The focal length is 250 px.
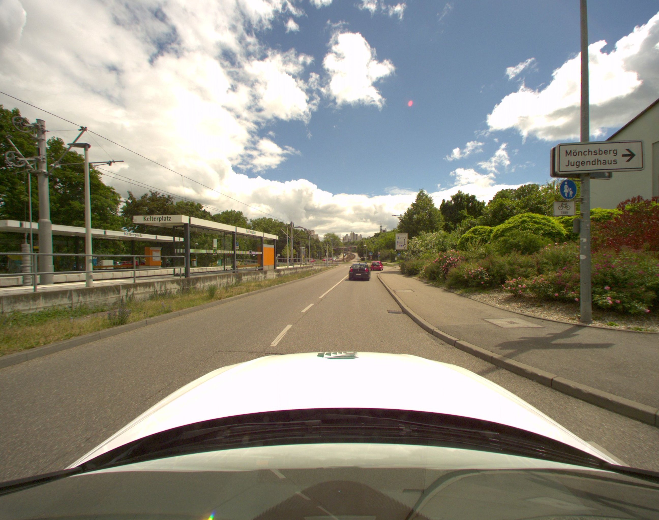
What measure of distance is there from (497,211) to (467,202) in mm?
20932

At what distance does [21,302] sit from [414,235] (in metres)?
30.9

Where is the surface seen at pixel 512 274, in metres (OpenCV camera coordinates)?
(6.52, 0.58, 9.03)

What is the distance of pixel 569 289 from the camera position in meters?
6.13

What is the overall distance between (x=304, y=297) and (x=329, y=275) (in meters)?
15.5

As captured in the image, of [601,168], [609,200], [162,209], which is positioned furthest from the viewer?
[162,209]

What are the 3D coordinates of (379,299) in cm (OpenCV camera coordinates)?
(190, 167, 1025)

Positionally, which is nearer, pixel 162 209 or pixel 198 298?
pixel 198 298

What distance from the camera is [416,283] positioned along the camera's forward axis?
50.8 feet

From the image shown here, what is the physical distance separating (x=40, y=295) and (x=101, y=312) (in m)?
1.29

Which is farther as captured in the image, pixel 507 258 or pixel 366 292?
pixel 366 292

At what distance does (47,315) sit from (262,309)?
4924 mm

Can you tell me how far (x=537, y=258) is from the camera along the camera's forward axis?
361 inches

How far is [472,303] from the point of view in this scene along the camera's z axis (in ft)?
26.6

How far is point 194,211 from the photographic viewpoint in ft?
153

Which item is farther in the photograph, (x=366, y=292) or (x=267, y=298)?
(x=366, y=292)

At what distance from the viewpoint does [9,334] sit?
4.25 m

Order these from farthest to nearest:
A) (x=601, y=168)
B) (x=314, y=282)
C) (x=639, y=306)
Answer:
(x=314, y=282)
(x=639, y=306)
(x=601, y=168)

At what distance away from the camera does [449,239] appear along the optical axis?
2627cm

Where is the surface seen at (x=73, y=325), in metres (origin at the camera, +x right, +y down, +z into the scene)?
(-5.37, 1.35, 5.08)

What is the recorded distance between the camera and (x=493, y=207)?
2569 centimetres

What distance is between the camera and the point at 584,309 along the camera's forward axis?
5861mm

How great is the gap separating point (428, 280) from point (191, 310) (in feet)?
45.8
